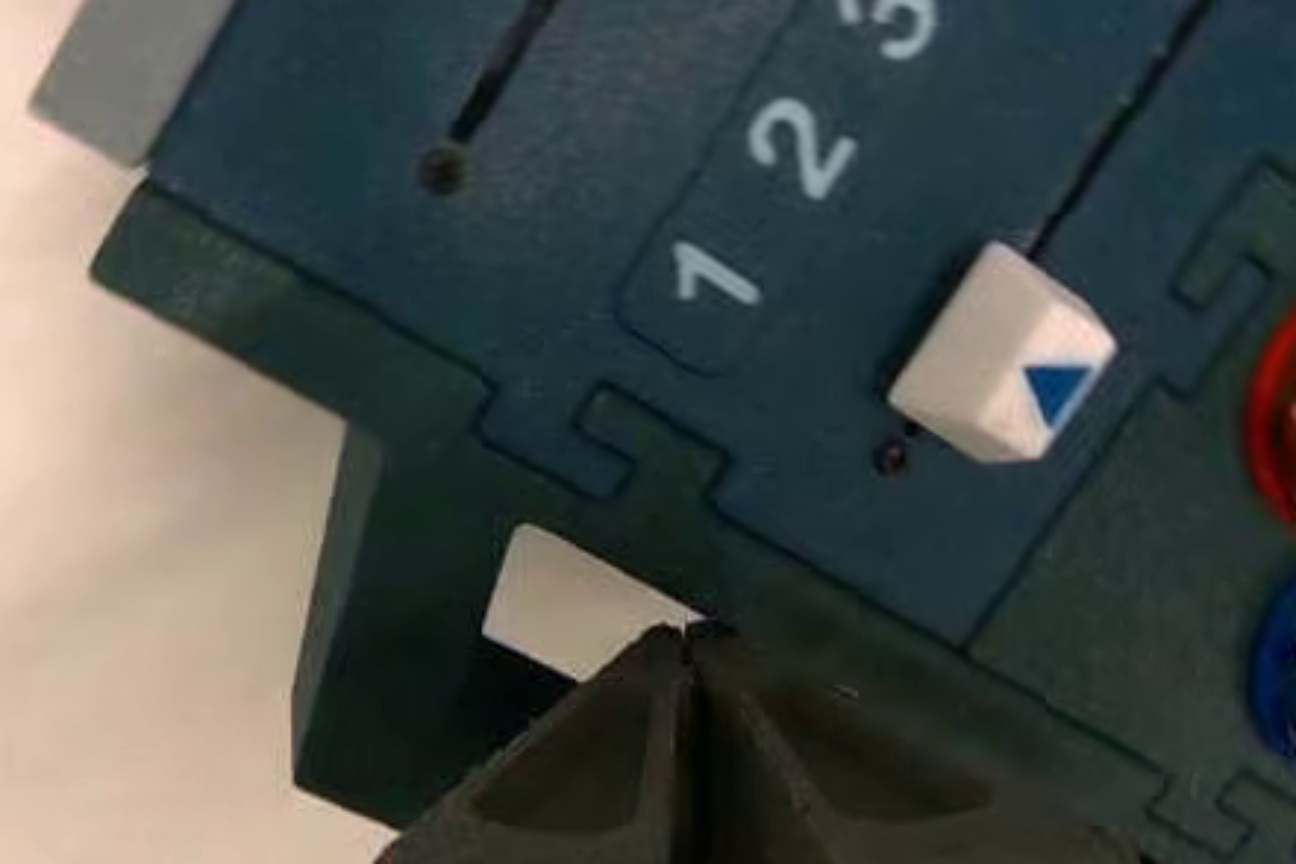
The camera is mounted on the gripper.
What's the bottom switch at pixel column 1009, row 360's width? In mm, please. 16
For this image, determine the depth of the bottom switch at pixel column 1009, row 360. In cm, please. 12.1
